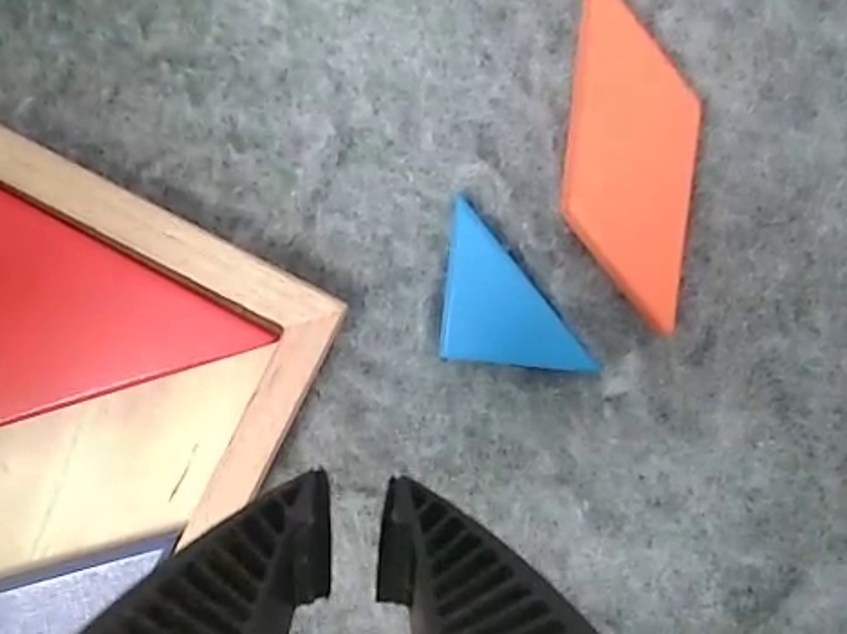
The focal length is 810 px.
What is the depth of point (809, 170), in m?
0.174
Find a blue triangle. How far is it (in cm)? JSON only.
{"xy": [499, 318], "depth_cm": 17.1}
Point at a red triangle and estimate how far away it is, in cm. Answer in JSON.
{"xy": [53, 318], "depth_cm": 17.2}
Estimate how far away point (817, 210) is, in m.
0.175
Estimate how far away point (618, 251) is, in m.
0.168
